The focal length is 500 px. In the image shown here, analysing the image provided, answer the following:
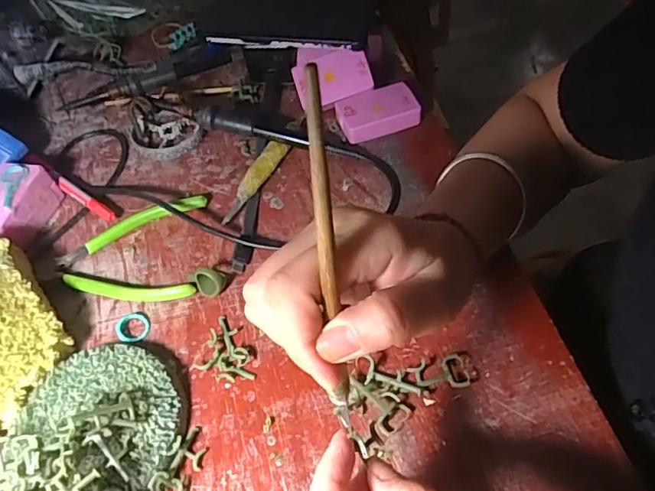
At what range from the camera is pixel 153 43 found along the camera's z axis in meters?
0.599

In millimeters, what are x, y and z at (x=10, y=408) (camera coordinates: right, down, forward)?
(-199, 102, 314)

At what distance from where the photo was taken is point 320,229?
0.181 meters

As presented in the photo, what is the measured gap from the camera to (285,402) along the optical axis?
318mm

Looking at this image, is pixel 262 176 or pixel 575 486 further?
pixel 262 176

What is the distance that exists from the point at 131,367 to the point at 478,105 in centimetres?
147.5

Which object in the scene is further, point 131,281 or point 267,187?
point 267,187

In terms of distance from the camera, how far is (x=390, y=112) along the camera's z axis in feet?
1.458

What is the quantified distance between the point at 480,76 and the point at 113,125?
4.741 feet

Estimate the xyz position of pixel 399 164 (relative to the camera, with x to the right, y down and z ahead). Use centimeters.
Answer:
(6.2, -6.9, 43.1)

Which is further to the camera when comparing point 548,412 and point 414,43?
point 414,43

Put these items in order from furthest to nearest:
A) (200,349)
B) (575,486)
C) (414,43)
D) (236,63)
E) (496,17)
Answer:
(496,17), (414,43), (236,63), (200,349), (575,486)

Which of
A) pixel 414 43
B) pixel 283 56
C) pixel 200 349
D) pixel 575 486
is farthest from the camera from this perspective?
pixel 414 43

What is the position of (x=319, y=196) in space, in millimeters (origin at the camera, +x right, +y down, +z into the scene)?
(-3, -17, 176)

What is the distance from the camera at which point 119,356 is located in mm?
329

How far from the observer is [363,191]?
420 mm

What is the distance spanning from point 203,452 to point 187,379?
0.053m

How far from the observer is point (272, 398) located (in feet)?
1.055

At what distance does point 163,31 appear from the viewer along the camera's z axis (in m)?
0.604

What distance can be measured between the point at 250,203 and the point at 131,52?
0.300 m

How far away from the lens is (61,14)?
56.0cm

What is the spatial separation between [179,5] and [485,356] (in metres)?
0.523

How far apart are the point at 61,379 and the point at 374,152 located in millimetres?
297
